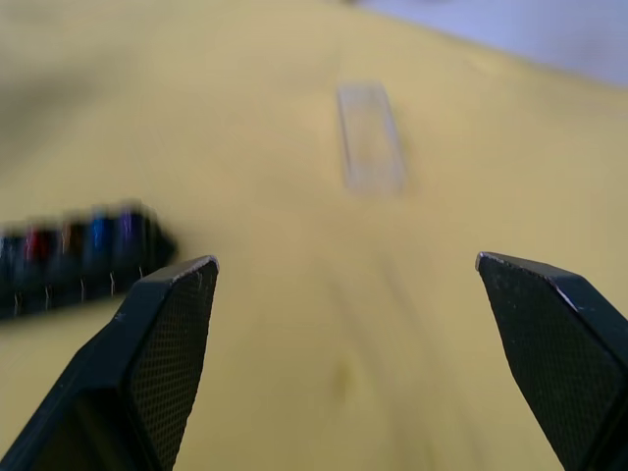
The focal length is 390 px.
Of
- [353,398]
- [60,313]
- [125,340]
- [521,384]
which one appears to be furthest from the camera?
[60,313]

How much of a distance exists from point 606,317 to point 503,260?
0.091 feet

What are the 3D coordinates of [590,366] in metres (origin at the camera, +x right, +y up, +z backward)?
(0.045, -0.022, -0.062)

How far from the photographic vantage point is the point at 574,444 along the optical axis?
0.066 m

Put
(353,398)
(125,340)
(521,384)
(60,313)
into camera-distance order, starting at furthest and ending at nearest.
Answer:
(60,313)
(353,398)
(521,384)
(125,340)

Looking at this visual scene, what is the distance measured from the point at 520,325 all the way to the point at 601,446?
0.027 metres

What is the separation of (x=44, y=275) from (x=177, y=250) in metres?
0.069

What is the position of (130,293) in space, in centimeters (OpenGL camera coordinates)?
(-3.4, -1.2, -7.1)

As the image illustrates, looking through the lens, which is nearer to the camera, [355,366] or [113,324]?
[113,324]

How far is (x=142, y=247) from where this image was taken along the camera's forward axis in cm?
20.6

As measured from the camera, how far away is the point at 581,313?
6.5 centimetres

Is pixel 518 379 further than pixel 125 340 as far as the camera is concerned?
Yes

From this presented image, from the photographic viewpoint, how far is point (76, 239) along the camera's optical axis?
20.3 centimetres

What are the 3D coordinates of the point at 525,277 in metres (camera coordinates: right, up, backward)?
(0.045, -0.010, -0.081)

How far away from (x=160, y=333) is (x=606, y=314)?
7.6 centimetres

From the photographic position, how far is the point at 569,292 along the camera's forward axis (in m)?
0.069

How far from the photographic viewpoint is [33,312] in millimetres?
202

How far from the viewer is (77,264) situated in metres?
0.198

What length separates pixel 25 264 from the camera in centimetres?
19.5

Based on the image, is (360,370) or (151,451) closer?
(151,451)

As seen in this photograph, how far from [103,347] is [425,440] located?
0.122 metres

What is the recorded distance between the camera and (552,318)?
0.071m
